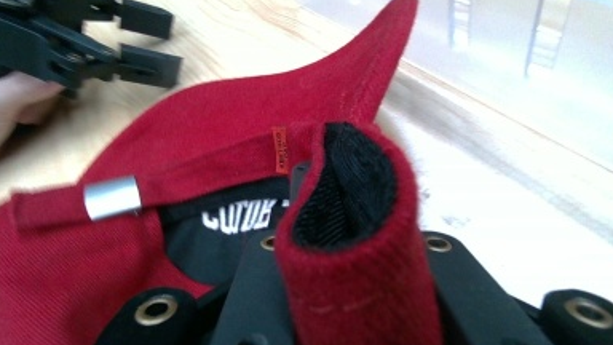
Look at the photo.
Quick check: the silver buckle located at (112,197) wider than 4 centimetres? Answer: Nope
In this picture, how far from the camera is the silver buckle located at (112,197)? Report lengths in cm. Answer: Approximately 16.8 centimetres
